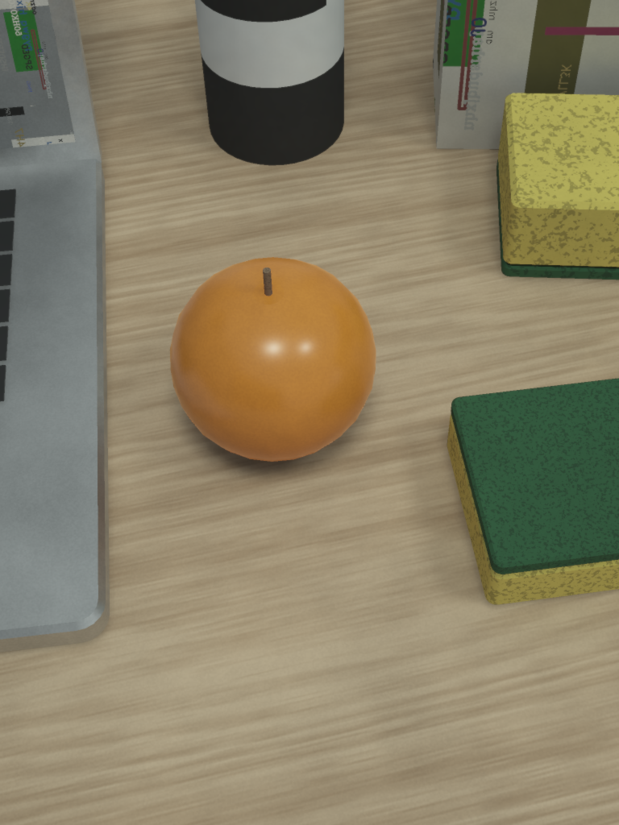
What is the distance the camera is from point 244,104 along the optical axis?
48.5 cm

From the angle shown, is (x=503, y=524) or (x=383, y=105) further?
(x=383, y=105)

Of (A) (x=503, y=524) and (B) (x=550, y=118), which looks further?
(B) (x=550, y=118)

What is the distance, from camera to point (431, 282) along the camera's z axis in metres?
0.46

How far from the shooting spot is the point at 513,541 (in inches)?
14.12

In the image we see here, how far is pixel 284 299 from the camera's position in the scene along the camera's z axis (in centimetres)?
37.1

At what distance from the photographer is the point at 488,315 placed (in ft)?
1.48

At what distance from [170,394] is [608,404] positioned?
15.4 cm

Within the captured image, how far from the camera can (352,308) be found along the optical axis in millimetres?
383

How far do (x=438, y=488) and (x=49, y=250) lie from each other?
18.0 centimetres

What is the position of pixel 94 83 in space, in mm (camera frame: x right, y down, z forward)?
(-99, -152, 546)

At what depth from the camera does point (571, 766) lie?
34.1 centimetres

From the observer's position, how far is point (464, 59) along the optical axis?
1.556 ft

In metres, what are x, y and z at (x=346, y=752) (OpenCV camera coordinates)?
(0.011, 0.099, 0.345)

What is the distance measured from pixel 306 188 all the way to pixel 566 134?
10.9cm

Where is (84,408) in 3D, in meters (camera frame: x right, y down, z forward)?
(-0.078, -0.002, 0.412)

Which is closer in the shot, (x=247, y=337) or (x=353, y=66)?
(x=247, y=337)

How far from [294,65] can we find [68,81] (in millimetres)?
90

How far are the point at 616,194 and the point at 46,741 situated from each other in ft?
0.90

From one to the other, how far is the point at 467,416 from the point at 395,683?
0.09 metres

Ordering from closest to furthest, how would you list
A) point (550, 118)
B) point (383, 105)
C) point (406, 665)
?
point (406, 665) → point (550, 118) → point (383, 105)

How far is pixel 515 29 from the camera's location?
46.3cm

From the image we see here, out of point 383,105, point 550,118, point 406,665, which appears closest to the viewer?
point 406,665
